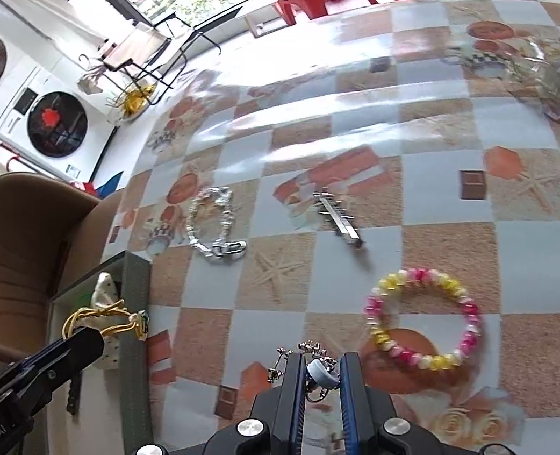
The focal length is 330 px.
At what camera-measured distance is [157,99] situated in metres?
2.105

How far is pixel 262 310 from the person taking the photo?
9.84 inches

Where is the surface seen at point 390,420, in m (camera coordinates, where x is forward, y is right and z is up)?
(0.068, 0.027, -0.048)

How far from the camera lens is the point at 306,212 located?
0.893 ft

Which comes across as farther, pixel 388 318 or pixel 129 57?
pixel 129 57

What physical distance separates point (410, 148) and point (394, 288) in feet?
0.391

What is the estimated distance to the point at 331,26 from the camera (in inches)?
15.16

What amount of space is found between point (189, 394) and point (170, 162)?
0.297m

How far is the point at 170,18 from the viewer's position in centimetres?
181.8

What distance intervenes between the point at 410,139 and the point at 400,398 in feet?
0.658

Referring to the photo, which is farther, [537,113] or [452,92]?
[452,92]

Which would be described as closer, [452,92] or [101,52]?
[452,92]

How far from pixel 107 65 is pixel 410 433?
7.827ft

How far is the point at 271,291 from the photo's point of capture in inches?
9.99

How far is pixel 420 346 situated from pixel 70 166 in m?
2.444

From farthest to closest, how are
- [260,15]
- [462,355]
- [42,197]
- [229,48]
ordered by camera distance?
[229,48] > [260,15] > [42,197] > [462,355]

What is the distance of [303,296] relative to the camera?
238 mm

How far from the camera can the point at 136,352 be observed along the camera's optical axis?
0.283 meters

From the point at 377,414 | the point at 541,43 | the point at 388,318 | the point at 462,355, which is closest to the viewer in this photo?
the point at 377,414

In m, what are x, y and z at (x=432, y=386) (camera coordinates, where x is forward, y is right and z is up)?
(0.165, 0.090, -0.093)

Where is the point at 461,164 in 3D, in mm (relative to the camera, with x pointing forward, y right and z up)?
(221, 134, 52)

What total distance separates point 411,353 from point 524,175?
15.5 centimetres

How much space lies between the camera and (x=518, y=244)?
0.575 feet
